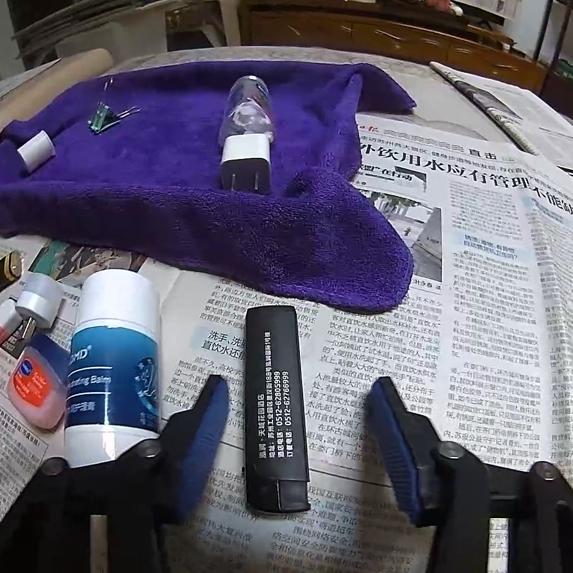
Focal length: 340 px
For the black lighter and the towel, whose distance to the camera is larger? The towel
will need to grip the black lighter, how wide is it
Round it. About 2 cm
Range to the tub? Round it. About 10 cm
How long would a straight line from the black lighter located at (x=276, y=408) to the tub located at (x=113, y=363) be? Round it. About 6 cm
